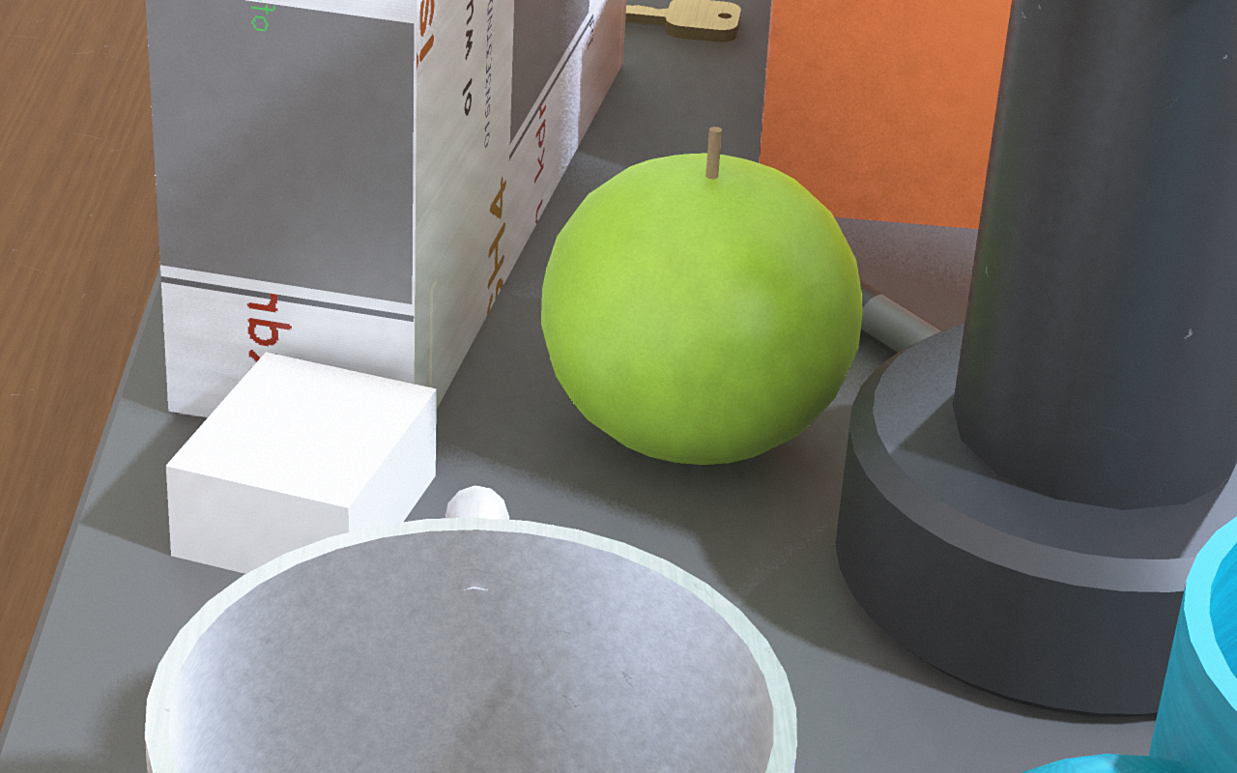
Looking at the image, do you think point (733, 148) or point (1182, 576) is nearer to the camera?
point (1182, 576)

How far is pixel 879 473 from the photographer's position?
1.451ft

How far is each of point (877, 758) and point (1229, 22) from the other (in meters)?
0.139

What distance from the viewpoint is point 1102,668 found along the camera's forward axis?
16.81 inches

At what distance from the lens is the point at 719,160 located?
477 mm

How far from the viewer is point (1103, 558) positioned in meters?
0.419

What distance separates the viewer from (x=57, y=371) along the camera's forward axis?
1759mm

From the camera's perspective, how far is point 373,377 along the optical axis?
48.4 cm

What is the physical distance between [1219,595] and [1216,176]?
0.111 metres

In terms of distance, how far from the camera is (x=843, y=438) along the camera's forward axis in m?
0.512

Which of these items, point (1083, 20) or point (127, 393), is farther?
point (127, 393)

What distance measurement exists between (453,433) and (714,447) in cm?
6.0

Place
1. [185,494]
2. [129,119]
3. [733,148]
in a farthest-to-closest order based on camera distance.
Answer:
1. [129,119]
2. [733,148]
3. [185,494]

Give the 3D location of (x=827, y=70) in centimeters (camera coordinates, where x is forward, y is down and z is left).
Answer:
(57.6, -7.5, -5.0)

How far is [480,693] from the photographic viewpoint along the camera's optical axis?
14.30 inches

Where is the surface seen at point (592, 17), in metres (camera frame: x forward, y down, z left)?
(0.612, -0.093, 0.006)
